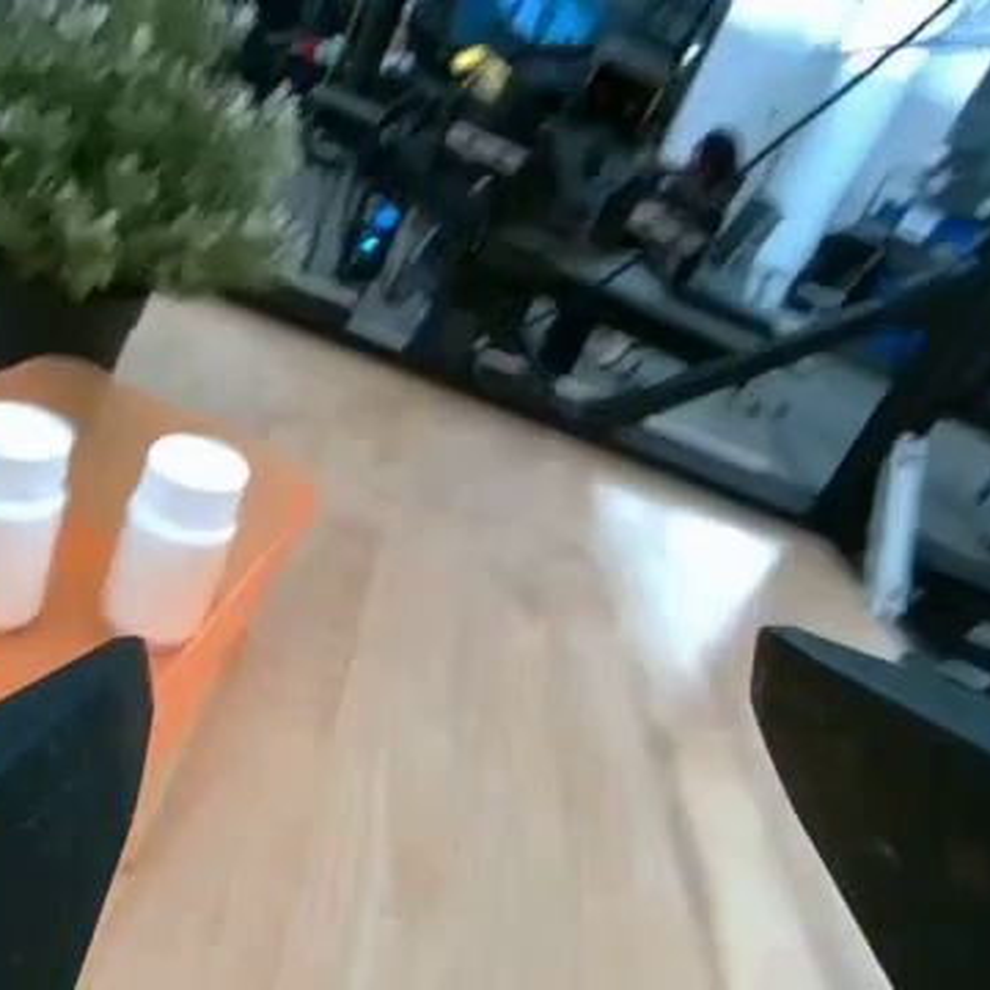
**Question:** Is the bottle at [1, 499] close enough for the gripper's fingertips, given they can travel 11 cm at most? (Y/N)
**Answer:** N.

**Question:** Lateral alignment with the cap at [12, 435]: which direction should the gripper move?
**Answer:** Left.

